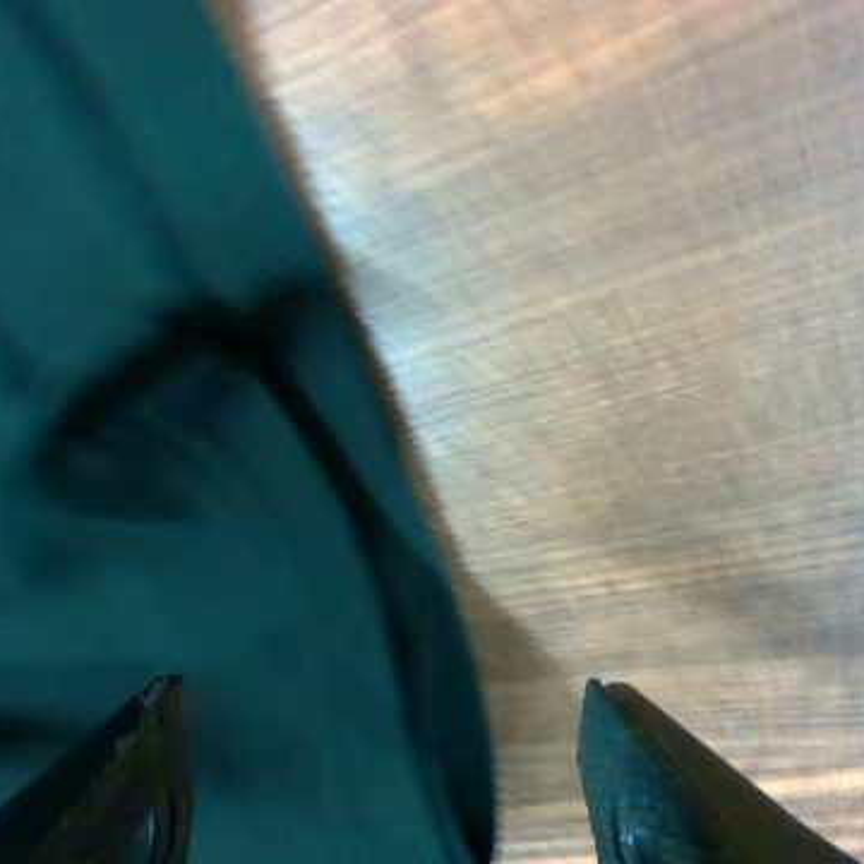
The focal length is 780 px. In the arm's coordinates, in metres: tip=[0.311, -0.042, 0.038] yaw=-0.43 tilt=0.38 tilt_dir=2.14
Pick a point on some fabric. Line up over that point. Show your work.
Fabric: at (6, 507)
Going straight down, the gripper lands at: (495, 563)
Error right in the picture ≈ -0.118 m
Error up in the picture ≈ -0.004 m
Picture right, in the arm's axes = (cos(yaw), sin(yaw)) = (cos(-0.43), sin(-0.43)) = (0.909, -0.417)
Picture up, in the arm's axes = (-sin(yaw), cos(yaw)) = (0.417, 0.909)
Move = error right × picture right + error up × picture up = -0.118 × (0.909, -0.417) + (-0.004) × (0.417, 0.909) = (-0.109, 0.046) m
Target = tip + move = (0.311, -0.042) + (-0.109, 0.046) = (0.202, 0.004) m
Distance to move = √((-0.109)² + 0.046²) = 0.118 m
Lined up before moving (within 0.02 m)? 0.118 ≥ 0.02, so no
